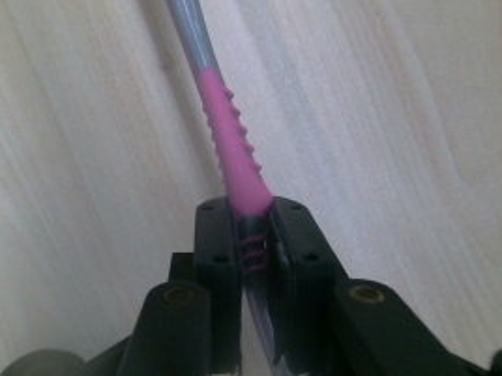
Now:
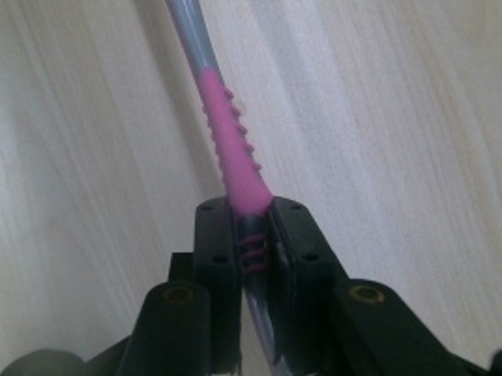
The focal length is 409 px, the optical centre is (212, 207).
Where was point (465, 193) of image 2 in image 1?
[412, 137]
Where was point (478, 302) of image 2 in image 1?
[433, 250]
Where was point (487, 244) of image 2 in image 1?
[438, 189]
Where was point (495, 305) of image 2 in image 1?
[450, 253]
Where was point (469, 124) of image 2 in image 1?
[411, 63]
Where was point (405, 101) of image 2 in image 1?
[343, 43]
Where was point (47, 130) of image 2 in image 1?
out of view
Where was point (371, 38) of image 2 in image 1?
out of view
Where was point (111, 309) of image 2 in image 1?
[49, 287]
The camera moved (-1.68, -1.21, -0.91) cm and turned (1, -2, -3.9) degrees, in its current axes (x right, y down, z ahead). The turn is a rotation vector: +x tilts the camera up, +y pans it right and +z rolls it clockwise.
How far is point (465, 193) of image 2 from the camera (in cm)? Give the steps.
In image 1: (412, 137)
Lens distortion: small
Corrected for the turn = (412, 137) rotated by (-1, 2, 3.9) degrees = (434, 158)
Disparity in y = 158 - 193 = -35 px
Pixels from centre = 158 - 207 = -49 px
Depth = (focal length * move down - pixels from centre * move ahead) / disparity = (409 * (-1.21) - (-49) * (-0.91)) / (-35) = (-494.89 - 44.59) / (-35) = -539.48 / (-35) = 15.4 cm
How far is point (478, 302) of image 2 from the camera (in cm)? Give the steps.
In image 1: (433, 250)
Lens distortion: small
Corrected for the turn = (433, 250) rotated by (-1, 2, 3.9) degrees = (449, 274)
Disparity in x = 449 - 478 = -29 px
Pixels from centre = 449 - 212 = 237 px
Depth = (focal length * move right - pixels from centre * move ahead) / disparity = (409 * (-1.68) - 237 * (-0.91)) / (-29) = (-687.12 - (-215.67)) / (-29) = -471.45 / (-29) = 16.3 cm
